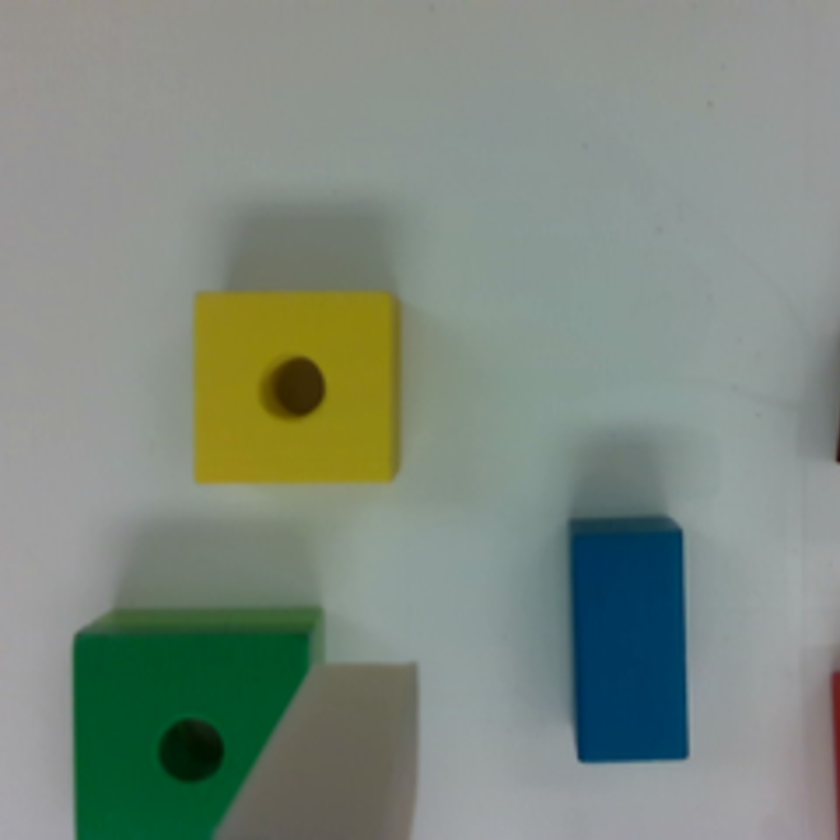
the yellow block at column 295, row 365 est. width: 5.0 cm
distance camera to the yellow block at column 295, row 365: 29.2 cm
